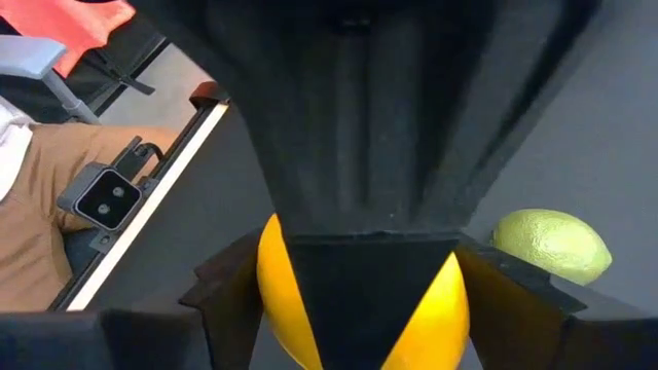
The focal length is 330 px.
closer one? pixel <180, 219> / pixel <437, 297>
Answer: Pixel <437, 297>
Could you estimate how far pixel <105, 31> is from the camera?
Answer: 1661 mm
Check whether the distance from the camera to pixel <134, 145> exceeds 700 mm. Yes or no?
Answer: No
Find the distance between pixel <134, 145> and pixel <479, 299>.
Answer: 319 mm
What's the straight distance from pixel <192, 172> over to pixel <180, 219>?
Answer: 52 mm
